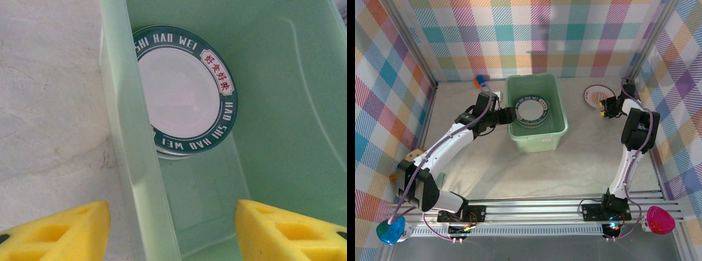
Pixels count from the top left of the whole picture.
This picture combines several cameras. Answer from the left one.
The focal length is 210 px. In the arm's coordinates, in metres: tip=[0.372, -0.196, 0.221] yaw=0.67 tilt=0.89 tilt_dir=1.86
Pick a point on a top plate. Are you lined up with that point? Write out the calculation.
Top plate: at (184, 92)
Where the gripper would land if lowered straight down: (165, 211)
Offset right in the picture ≈ 0.089 m
Offset up in the picture ≈ 0.158 m
Picture right, in the arm's axes = (cos(yaw), sin(yaw)) = (cos(0.67), sin(0.67)) = (0.784, 0.621)
Picture up, in the arm's axes = (-sin(yaw), cos(yaw)) = (-0.621, 0.784)
Move = offset right × picture right + offset up × picture up = 0.089 × (0.784, 0.621) + 0.158 × (-0.621, 0.784) = (-0.028, 0.179) m
New position = tip + move = (0.372, -0.196) + (-0.028, 0.179) = (0.344, -0.017) m
Distance to move = √((-0.028)² + 0.179²) = 0.181 m
Lined up (within 0.02 m)? 0.181 ≥ 0.02, so no
